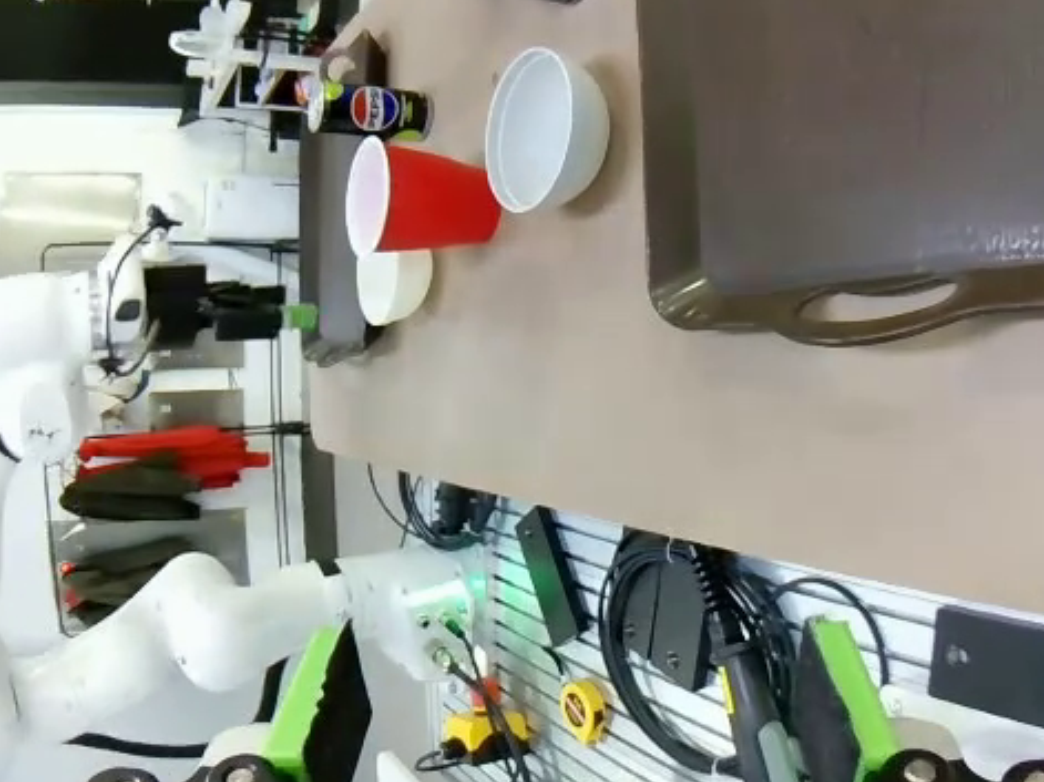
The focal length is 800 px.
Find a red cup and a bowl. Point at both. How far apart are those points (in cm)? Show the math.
Red cup: at (413, 198), depth ≈ 59.4 cm
Bowl: at (546, 127), depth ≈ 56.9 cm
Gap across the image ≈ 11.3 cm
Depth gap = 59.4 - 56.9 = 2.5 cm
Total distance = √(gap across the image² + depth gap²) = √(11.3² + 2.5²) = 11.6 cm
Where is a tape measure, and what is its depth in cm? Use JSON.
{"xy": [586, 707], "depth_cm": 81.0}
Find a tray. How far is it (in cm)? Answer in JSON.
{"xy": [920, 120], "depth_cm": 32.0}
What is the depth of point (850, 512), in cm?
37.7
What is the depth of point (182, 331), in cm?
67.2
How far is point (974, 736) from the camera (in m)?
0.443
